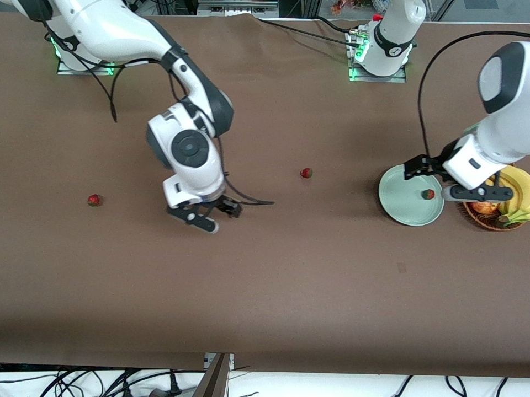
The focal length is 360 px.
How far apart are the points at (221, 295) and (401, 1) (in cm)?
95.2
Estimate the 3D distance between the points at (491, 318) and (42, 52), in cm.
165.2
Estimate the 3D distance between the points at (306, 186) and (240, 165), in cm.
21.9
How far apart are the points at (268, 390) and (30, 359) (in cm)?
63.5
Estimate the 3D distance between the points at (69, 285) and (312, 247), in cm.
70.6
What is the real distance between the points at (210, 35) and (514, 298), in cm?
126.1
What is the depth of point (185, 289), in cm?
102.0
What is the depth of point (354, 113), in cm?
120.3
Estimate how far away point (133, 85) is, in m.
1.241
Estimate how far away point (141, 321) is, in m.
0.994
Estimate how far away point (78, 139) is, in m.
1.176
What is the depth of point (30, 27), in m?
1.315
